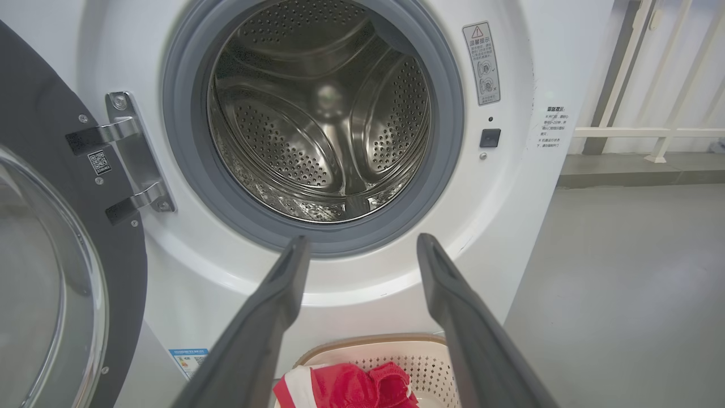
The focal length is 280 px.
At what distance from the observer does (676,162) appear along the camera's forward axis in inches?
54.73

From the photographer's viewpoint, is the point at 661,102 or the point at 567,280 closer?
the point at 567,280

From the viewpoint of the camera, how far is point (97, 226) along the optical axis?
257 millimetres

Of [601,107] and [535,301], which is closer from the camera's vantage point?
[535,301]

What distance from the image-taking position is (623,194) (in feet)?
4.15

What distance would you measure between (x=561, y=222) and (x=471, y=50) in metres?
1.04

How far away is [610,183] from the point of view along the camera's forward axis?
4.380 ft

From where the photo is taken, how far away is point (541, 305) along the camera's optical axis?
72.8 cm

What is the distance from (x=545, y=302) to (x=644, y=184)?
3.887 feet

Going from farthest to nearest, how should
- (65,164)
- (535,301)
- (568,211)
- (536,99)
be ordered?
(568,211)
(535,301)
(536,99)
(65,164)

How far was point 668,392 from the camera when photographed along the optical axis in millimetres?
522

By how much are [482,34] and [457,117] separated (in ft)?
0.28

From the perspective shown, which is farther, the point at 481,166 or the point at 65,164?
the point at 481,166

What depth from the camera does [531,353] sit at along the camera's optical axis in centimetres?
58.8

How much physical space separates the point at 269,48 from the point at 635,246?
4.219 ft

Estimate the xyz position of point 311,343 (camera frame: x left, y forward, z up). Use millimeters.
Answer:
(95, 480, -219)

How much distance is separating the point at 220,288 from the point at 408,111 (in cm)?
54.2

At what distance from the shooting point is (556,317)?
693 millimetres

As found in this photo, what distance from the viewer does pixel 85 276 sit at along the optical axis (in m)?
0.19

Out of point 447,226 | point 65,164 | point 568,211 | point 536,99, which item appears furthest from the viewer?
point 568,211

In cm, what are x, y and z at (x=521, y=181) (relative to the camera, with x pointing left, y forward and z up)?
(-20.1, 35.3, 4.8)

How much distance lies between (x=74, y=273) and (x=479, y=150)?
0.42 meters

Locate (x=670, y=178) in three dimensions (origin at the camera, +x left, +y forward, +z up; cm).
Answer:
(-155.3, 133.5, 21.0)
